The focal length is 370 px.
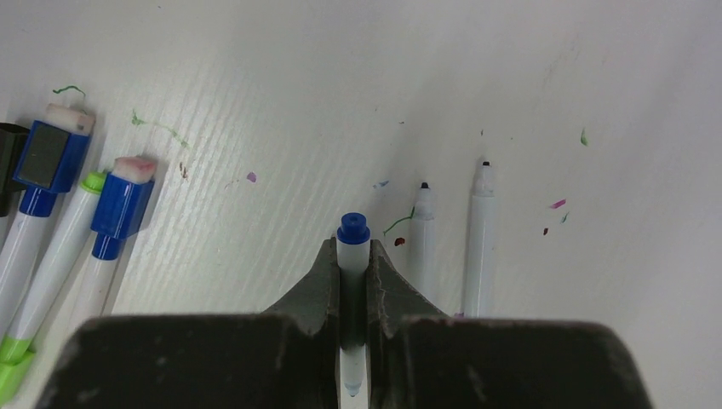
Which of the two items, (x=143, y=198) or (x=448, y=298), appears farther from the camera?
(x=448, y=298)

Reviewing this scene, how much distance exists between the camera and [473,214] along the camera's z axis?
15.2 centimetres

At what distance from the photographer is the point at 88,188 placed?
13.4 cm

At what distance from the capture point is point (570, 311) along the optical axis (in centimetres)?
16.7

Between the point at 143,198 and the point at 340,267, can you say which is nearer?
the point at 340,267

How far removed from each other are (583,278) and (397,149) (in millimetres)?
103

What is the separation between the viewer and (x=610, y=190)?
15.8 cm

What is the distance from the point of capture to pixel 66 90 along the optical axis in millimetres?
135

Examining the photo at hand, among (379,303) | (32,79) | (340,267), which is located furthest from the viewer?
(32,79)

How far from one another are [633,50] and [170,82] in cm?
18.3

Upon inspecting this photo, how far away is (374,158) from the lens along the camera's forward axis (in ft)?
0.485

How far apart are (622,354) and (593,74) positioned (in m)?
0.152

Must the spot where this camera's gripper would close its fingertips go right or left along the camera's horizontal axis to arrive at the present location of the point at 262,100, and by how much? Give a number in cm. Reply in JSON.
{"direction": "left", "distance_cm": 3.5}

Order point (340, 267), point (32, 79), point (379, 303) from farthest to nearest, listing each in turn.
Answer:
point (32, 79), point (340, 267), point (379, 303)

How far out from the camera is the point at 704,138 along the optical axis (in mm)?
157

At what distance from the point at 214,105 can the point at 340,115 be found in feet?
0.157

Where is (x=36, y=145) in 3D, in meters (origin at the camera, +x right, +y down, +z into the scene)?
(-0.111, -0.021, 0.125)

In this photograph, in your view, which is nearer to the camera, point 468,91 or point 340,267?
point 340,267

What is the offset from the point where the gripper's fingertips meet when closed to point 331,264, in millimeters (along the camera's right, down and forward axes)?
(-7, 1, -37)

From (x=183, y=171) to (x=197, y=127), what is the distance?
0.018 meters

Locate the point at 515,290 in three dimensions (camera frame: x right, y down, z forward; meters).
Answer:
(0.070, 0.037, 0.163)

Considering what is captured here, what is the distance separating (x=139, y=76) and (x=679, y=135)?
221 millimetres

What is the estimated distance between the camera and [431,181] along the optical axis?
151 millimetres

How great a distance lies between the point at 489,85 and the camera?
14.6 cm

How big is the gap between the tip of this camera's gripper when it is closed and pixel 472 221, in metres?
0.050

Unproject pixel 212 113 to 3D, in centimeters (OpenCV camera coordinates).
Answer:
(-5.6, -3.5, 14.0)

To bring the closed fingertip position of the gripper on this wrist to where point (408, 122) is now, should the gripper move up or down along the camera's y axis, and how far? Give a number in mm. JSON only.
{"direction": "up", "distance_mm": 50}
